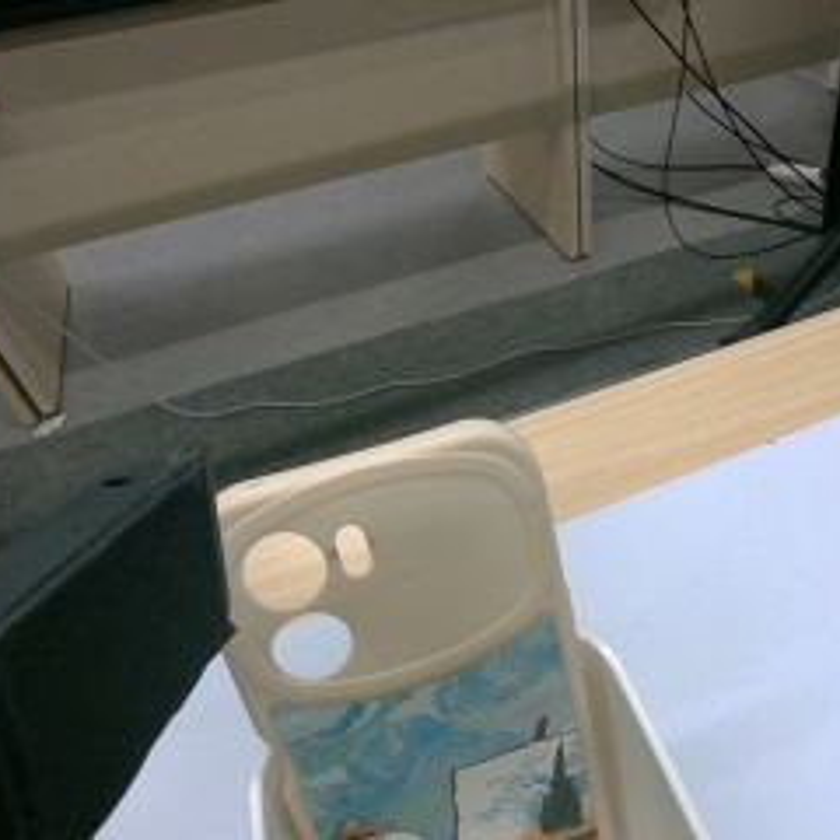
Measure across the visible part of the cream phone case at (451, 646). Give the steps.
Actual span: about 8.2 cm
Edge pixels: (241, 694), (572, 620)
Span in pixels = sqrt((572 - 241)^2 + (694 - 620)^2) = 339 px
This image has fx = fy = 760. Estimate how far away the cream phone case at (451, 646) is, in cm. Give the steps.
Distance from the camera = focal length * actual span / span in pixels = 760 * 8.2 / 339 = 18.4 cm
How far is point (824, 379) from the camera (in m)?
0.454
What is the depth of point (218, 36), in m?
1.264
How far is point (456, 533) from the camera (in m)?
0.177
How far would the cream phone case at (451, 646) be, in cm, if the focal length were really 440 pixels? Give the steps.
Distance from the camera = focal length * actual span / span in pixels = 440 * 8.2 / 339 = 10.6 cm
